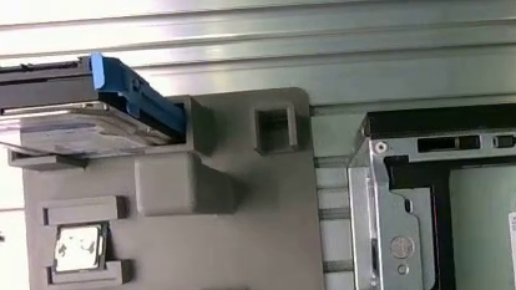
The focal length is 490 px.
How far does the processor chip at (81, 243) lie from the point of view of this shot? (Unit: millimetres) Around 356 mm
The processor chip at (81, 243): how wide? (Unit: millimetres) Around 36 mm
